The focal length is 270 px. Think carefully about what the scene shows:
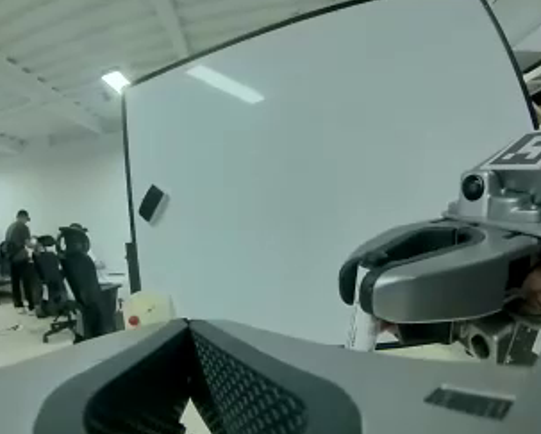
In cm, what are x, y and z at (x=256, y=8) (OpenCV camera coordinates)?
(-2.3, -186.9, 204.2)

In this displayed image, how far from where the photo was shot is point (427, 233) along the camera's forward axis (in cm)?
18.3

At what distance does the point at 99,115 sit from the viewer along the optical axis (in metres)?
3.370

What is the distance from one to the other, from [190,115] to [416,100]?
62.9 centimetres

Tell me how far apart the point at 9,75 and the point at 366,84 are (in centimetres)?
309.2

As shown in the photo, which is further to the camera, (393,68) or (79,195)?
(79,195)

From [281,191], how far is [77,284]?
58.14 inches

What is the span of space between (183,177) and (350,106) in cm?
51.1

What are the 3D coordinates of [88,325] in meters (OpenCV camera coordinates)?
(-1.023, 0.689, 1.313)

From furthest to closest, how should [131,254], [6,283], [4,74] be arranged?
[6,283] > [4,74] > [131,254]

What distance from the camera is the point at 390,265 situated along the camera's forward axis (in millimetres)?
136

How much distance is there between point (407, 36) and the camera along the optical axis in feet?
2.049

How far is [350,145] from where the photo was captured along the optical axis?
0.679m

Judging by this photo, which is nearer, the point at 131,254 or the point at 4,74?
the point at 131,254

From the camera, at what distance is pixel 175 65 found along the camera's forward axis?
0.765 metres

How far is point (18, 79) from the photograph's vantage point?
1.734 metres

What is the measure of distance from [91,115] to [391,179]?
414.6 cm

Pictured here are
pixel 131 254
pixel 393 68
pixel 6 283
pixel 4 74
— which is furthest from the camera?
pixel 6 283

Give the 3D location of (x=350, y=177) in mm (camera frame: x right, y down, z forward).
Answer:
(201, -94, 684)

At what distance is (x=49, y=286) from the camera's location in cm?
221.0

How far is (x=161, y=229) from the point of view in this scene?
2.629 ft

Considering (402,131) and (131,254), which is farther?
(131,254)

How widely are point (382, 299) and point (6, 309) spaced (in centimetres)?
507.5
